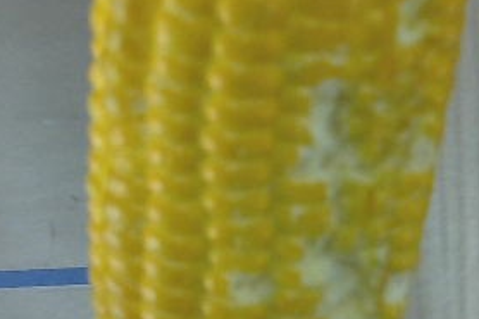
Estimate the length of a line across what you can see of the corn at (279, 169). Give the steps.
Physical size ≈ 4.7 cm
Endpoints: (90, 158), (434, 179)
Size in pixels = sqrt((434 - 90)^2 + (179 - 158)^2) = 345 px
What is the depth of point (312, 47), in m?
0.096
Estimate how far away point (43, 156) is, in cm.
44.8
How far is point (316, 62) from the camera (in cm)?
9.7
